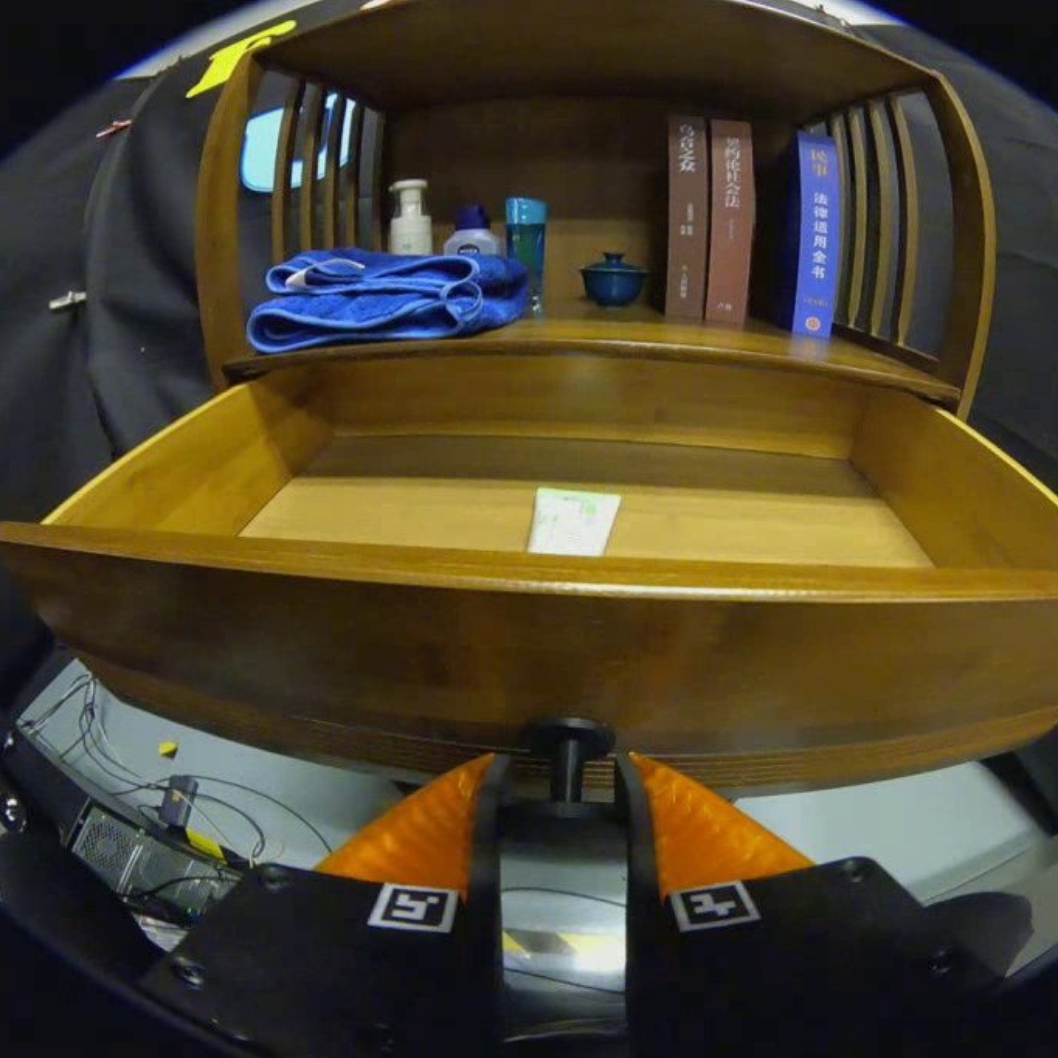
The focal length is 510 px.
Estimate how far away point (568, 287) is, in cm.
54.4
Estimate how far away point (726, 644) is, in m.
0.118
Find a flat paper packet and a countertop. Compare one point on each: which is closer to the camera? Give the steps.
Flat paper packet: pixel (574, 522), depth ≈ 30.8 cm
Countertop: pixel (649, 342), depth ≈ 27.4 cm
Compare the depths: 27.4 < 30.8
Closer: countertop
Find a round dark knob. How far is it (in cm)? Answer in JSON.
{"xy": [568, 740], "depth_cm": 13.8}
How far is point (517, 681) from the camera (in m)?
0.132
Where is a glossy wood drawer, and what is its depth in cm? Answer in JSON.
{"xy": [587, 643], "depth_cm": 12.1}
